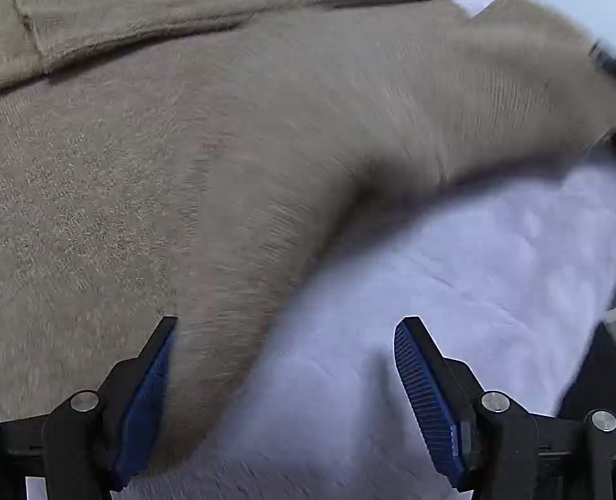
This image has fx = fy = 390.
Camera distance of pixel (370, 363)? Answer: 13.9 cm
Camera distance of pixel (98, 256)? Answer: 11.9 cm
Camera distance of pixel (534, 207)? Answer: 19.8 cm
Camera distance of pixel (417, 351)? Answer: 9.9 cm
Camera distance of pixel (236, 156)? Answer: 15.1 cm
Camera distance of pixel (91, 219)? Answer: 12.3 cm
